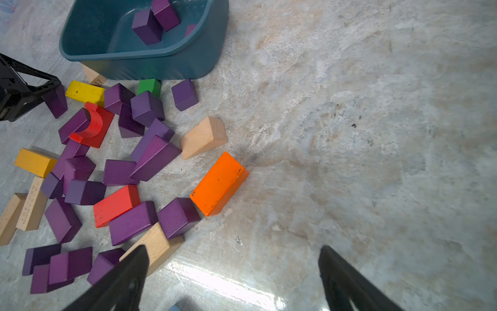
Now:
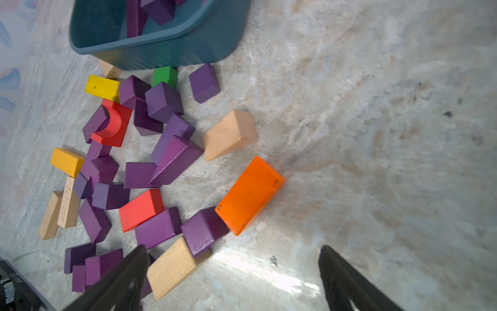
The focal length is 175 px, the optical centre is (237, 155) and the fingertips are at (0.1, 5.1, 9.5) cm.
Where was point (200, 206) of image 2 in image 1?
[176, 199]
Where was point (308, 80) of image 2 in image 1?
[266, 98]
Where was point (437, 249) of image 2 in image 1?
[350, 218]
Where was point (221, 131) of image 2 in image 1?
[197, 133]
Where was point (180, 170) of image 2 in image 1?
[158, 168]
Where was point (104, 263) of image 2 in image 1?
[71, 260]
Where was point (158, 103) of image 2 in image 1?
[142, 108]
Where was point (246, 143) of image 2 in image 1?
[218, 144]
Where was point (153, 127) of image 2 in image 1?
[135, 129]
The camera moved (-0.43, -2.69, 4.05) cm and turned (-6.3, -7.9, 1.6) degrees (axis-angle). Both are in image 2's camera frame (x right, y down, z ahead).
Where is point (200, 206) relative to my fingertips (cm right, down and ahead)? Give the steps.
In image 1: (176, 199)
Lens distortion: small
Without the rotation = (176, 199) rotated by (6.3, 7.9, -1.6) degrees = (204, 179)
Shift in y = 179 - 206 = -27 px
Pixels from centre = 179 - 155 = 24 px
Depth = (focal length · move down - pixels from centre · move ahead) / shift = (175 · (-2.69) - 24 · 4.05) / (-27) = (-470.75 - 97.2) / (-27) = -567.95 / (-27) = 21.0 cm
Right of the camera ≈ -4.4 cm
Down from the camera ≈ 5.7 cm
From the fingertips = (right, down, depth) - fingertips = (-4.4, 5.7, 21.0) - (0.1, 5.1, 9.5) = (-4.5, 0.6, 11.5) cm
Is that point where the fingertips would close? no
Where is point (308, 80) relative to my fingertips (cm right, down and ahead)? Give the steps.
In image 1: (266, 98)
Lens distortion: small
Without the rotation = (266, 98) rotated by (6.3, 7.9, -1.6) degrees = (291, 72)
Shift in x = 291 - 308 = -17 px
Pixels from centre = 291 - 237 = 54 px
Depth = (focal length · move right - pixels from centre · move ahead) / shift = (175 · (-0.43) - 54 · 4.05) / (-17) = (-75.25 - 218.7) / (-17) = -293.95 / (-17) = 17.3 cm
Right of the camera ≈ 7.1 cm
Down from the camera ≈ -6.9 cm
From the fingertips = (right, down, depth) - fingertips = (7.1, -6.9, 17.3) - (0.1, 5.1, 9.5) = (7.0, -12.0, 7.8) cm
Is that point where the fingertips would close? no
